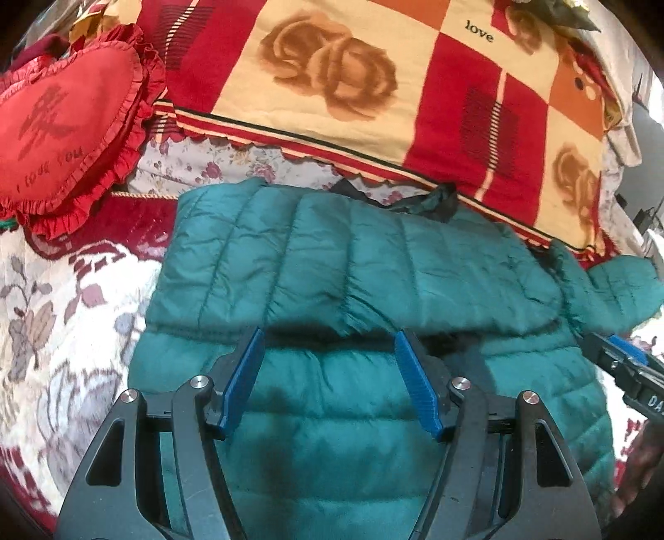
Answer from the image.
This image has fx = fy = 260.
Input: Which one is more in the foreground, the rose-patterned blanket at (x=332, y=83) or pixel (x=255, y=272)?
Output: Closer: pixel (x=255, y=272)
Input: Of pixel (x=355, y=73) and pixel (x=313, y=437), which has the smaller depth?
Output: Pixel (x=313, y=437), it seems.
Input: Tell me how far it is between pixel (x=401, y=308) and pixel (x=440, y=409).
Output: ~9.7 centimeters
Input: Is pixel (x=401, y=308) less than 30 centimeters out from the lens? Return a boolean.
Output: true
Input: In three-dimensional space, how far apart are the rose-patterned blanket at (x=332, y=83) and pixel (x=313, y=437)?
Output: Just about 37.6 centimeters.
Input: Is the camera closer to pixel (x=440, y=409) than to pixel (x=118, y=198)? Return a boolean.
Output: true
